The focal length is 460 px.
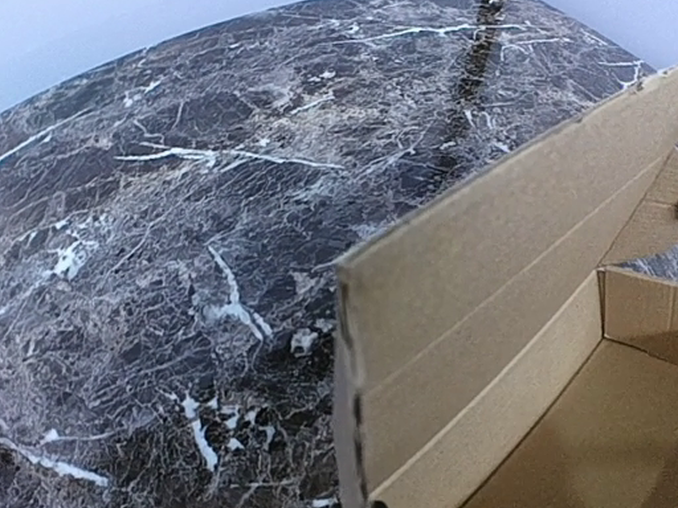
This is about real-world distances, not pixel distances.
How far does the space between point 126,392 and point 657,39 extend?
2.496ft

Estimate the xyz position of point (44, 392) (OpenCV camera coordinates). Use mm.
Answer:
(-159, 71, 201)

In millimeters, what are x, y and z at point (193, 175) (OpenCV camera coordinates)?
(-100, -55, 301)

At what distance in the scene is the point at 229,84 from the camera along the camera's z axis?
37.1 centimetres

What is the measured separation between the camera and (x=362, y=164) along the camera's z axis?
313 mm

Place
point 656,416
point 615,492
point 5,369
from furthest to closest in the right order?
point 5,369 > point 656,416 > point 615,492

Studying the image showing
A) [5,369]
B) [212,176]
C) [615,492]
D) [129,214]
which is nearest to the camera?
[615,492]

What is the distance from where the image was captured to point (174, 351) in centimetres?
22.2

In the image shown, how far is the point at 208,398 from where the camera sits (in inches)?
8.20

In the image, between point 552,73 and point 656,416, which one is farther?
point 552,73

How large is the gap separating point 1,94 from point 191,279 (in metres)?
0.337

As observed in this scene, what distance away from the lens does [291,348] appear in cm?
22.7

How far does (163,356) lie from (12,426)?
98 millimetres

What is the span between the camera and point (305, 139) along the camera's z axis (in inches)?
12.86

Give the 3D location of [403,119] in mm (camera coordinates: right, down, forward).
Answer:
(50, -107, 349)

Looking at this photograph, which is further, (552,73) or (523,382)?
(552,73)

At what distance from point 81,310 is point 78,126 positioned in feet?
0.620

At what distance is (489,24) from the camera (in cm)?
49.2

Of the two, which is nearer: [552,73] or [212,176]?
[212,176]

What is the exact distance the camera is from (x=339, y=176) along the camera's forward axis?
0.304 m

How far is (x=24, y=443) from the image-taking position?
18.3 centimetres

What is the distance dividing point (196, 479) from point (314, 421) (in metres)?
0.063

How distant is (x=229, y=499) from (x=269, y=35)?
421 millimetres
